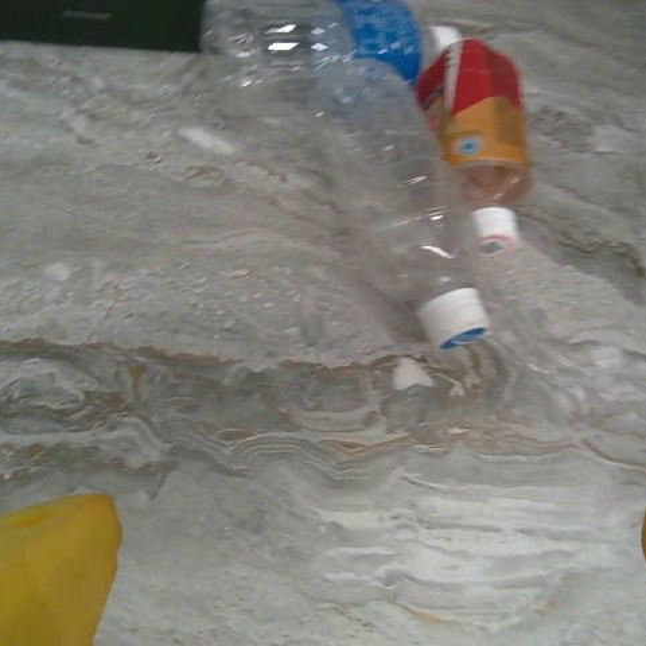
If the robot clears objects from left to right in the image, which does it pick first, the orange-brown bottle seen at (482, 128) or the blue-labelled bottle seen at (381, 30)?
The blue-labelled bottle.

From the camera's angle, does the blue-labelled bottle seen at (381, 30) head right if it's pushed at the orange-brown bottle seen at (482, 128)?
Yes.

